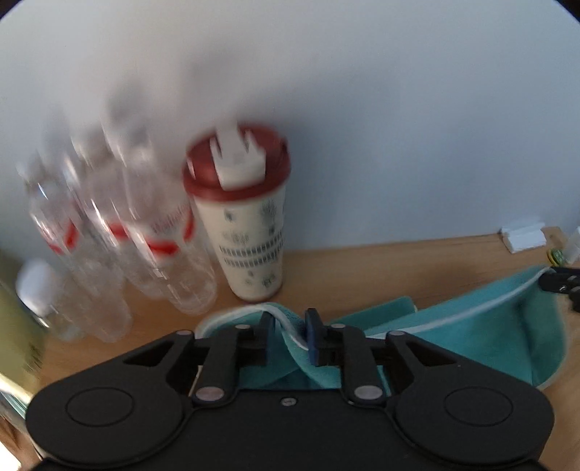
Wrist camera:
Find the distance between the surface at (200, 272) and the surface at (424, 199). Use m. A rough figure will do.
~0.27 m
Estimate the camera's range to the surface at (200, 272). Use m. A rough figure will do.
Depth: 0.28 m.
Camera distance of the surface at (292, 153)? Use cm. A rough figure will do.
Close to 25 cm.
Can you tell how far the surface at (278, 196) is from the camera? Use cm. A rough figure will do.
21 cm or so.
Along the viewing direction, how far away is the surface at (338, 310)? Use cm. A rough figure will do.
That's 29 cm.
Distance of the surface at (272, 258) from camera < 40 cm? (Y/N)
Y
